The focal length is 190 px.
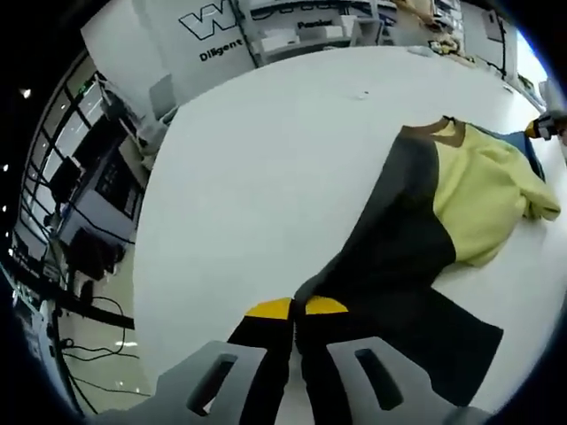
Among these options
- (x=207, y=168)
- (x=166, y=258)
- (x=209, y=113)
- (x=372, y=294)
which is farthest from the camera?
(x=209, y=113)

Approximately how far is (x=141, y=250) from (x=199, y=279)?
143mm

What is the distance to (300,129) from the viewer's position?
26.1cm

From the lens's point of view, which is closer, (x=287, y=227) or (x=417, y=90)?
(x=287, y=227)

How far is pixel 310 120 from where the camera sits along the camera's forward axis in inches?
10.64

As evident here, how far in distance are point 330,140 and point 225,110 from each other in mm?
317

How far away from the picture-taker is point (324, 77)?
0.384m

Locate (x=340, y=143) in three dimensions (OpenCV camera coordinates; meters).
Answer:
(0.068, -0.088, 0.224)

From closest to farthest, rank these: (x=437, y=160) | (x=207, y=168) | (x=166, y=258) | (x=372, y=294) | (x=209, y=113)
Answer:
(x=372, y=294)
(x=437, y=160)
(x=166, y=258)
(x=207, y=168)
(x=209, y=113)

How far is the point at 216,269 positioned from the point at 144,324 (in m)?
0.139

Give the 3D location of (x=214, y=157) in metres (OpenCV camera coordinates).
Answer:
(-0.120, -0.091, 0.284)

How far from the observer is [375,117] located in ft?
0.793

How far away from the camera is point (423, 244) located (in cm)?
12.0

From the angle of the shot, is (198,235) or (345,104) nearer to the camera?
(198,235)

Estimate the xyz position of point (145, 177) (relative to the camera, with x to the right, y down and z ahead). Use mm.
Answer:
(-1683, -413, 1734)

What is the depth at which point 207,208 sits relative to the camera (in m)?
0.222

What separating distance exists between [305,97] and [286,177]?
22.3cm

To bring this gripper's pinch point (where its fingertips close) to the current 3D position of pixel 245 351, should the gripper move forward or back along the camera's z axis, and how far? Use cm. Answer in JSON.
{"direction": "back", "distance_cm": 7.0}

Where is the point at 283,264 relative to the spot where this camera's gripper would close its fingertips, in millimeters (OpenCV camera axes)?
(-2, -5, 35)

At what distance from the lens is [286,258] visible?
0.530 ft

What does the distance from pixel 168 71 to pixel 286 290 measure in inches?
95.09

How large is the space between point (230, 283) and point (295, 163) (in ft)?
0.505

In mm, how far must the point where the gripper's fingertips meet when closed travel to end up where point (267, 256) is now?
47

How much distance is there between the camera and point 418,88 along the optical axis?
279 millimetres

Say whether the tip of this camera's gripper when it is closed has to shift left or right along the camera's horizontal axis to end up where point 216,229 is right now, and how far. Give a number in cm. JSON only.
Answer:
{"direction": "left", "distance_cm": 7.7}

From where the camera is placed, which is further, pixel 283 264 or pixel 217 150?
pixel 217 150

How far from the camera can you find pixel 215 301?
0.504 ft
